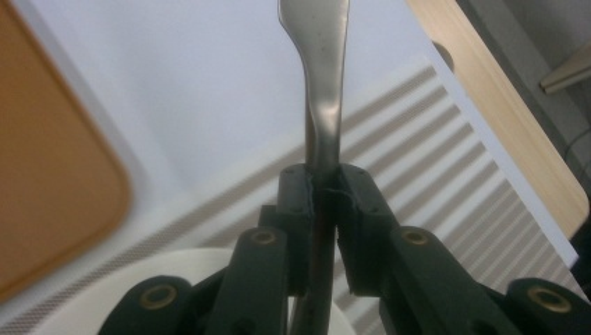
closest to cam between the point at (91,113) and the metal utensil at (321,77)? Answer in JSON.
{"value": "metal utensil at (321,77)"}
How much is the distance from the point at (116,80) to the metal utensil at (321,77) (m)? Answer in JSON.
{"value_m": 0.198}
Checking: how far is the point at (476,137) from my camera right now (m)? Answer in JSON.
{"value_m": 0.310}
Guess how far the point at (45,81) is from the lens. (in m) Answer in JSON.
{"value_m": 0.207}
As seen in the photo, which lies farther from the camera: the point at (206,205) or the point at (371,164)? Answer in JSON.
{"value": "point at (371,164)"}
